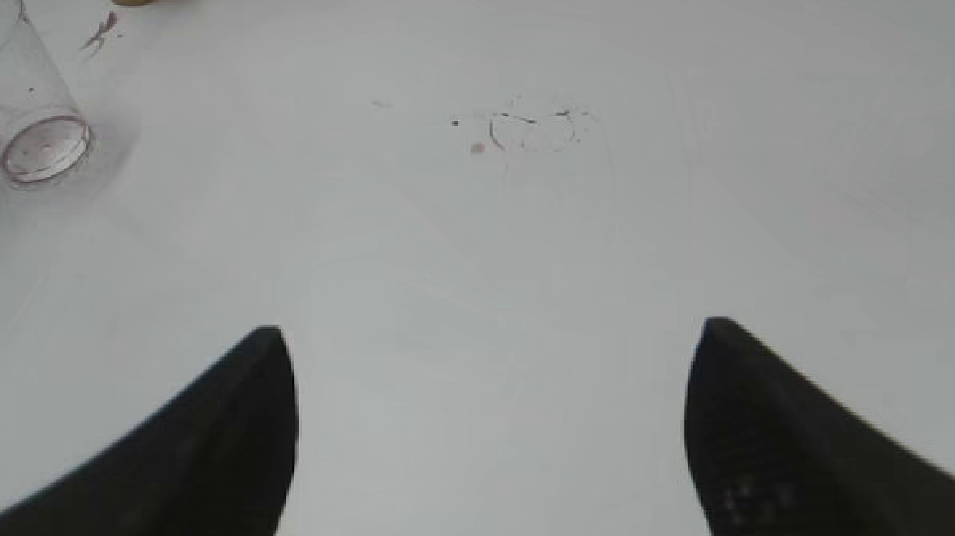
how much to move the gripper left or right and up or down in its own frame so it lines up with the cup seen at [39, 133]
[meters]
Move the gripper 0.242 m left and 0.060 m down.
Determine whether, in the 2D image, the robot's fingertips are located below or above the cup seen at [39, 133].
The robot's fingertips appear below the cup seen at [39, 133] in the 2D image.
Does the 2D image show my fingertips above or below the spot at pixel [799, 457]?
The fingertips appear above the spot at pixel [799, 457] in the 2D image.
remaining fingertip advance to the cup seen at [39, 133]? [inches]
About 12.6 in along the axis.
